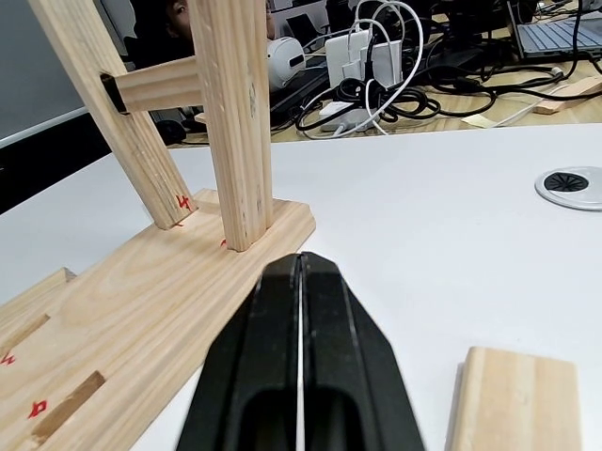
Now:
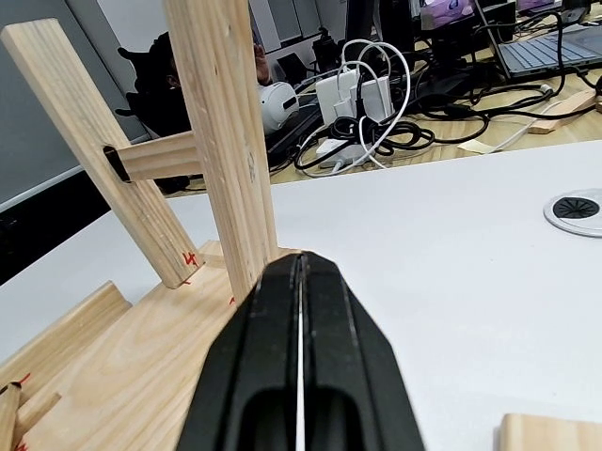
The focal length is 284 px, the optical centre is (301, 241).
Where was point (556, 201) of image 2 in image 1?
[548, 175]
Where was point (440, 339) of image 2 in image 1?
[419, 289]
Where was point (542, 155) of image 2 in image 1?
[542, 132]
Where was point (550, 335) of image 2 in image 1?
[522, 291]
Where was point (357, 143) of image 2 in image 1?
[362, 107]
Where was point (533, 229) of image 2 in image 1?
[522, 199]
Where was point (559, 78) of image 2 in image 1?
[570, 63]
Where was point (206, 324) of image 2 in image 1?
[196, 261]
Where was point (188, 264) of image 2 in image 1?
[181, 207]
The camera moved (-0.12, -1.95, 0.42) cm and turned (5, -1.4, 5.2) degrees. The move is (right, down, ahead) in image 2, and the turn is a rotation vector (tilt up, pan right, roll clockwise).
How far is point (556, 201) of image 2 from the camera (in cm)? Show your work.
Same point in image 1: (548, 175)
Lens distortion: small
Corrected for the turn = (548, 175) rotated by (-5, 1.4, -5.2) degrees = (549, 177)
Shift in y = 177 - 201 = -24 px
Pixels from centre = 177 - 241 = -64 px
Depth = (focal length * move down - pixels from centre * move ahead) / shift = (284 * (-1.95) - (-64) * 0.42) / (-24) = (-553.8 - (-26.88)) / (-24) = -526.92 / (-24) = 22.0 cm
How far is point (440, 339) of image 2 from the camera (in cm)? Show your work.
Same point in image 1: (419, 289)
Lens distortion: small
Corrected for the turn = (419, 289) rotated by (-5, 1.4, -5.2) degrees = (434, 304)
Shift in y = 304 - 339 = -35 px
Pixels from centre = 304 - 241 = 63 px
Depth = (focal length * move down - pixels from centre * move ahead) / shift = (284 * (-1.95) - 63 * 0.42) / (-35) = (-553.8 - 26.46) / (-35) = -580.26 / (-35) = 16.6 cm
